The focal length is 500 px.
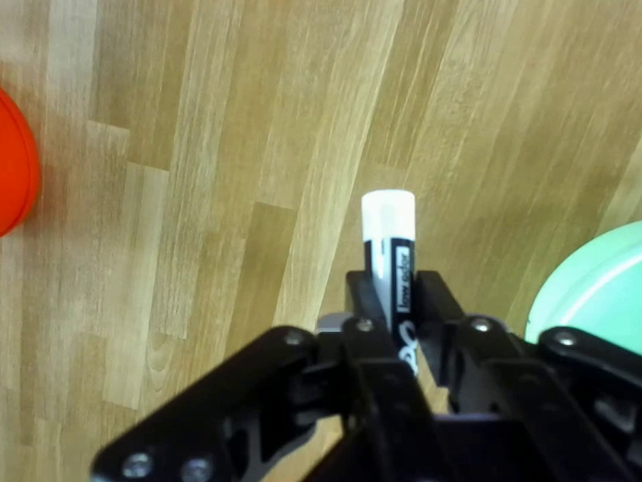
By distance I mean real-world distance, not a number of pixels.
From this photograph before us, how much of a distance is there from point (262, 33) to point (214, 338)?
19.2cm

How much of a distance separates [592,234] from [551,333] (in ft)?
0.611

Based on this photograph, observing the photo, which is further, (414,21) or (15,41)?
(15,41)

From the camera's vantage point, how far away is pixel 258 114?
0.926ft

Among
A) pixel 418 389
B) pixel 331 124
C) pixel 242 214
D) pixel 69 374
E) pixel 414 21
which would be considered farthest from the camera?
pixel 69 374

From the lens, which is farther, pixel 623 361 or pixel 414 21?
pixel 414 21

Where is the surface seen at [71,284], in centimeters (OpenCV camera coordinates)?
(-16.9, 3.0, 33.3)

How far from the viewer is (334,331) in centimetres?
13.6

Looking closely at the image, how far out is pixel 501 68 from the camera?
10.29 inches

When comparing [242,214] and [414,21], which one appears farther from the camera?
[242,214]

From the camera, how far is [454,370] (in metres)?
0.128

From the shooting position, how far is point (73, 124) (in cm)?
29.6

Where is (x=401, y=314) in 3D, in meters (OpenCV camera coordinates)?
(0.026, 0.024, 0.164)

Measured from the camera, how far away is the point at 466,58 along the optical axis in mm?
262

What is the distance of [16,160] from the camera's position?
11.15 inches

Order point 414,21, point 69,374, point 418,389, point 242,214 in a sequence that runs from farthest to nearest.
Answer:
1. point 69,374
2. point 242,214
3. point 414,21
4. point 418,389

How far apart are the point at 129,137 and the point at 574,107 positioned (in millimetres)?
247

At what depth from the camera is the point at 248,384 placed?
10.2 centimetres

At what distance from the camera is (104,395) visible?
0.359 meters

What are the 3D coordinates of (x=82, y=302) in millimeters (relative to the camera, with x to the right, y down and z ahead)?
(-163, 42, 337)

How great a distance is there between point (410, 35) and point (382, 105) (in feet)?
0.121

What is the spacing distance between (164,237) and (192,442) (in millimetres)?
243

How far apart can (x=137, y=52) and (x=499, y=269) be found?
24.1 centimetres
